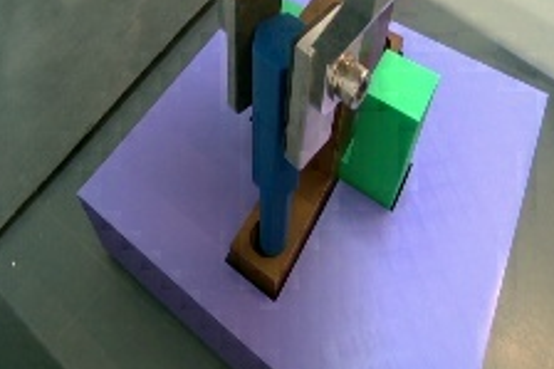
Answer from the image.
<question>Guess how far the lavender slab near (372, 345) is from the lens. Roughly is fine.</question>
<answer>I'd estimate 19 cm.</answer>
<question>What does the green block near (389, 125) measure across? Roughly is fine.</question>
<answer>Around 3 cm across.</answer>
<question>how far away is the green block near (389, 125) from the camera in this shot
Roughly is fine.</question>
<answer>The camera is 20 cm from the green block near (389, 125).</answer>
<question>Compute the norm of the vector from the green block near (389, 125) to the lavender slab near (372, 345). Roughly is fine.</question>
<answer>About 8 cm.</answer>
